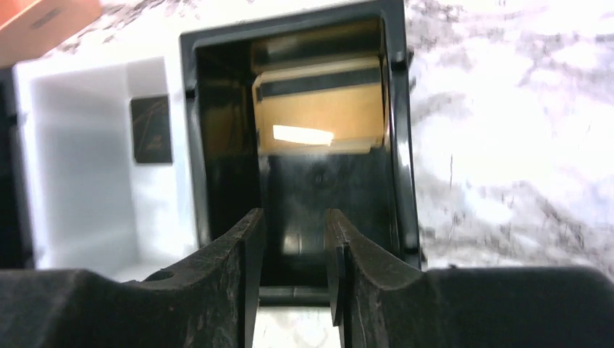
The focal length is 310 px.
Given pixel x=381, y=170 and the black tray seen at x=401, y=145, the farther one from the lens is pixel x=381, y=170.
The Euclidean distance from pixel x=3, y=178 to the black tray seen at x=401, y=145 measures 253 mm.
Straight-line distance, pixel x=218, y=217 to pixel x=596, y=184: 240 mm.
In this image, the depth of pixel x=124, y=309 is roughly 42 mm.
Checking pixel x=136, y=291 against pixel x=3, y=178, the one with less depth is pixel x=136, y=291.
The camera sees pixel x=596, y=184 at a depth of 200 mm.
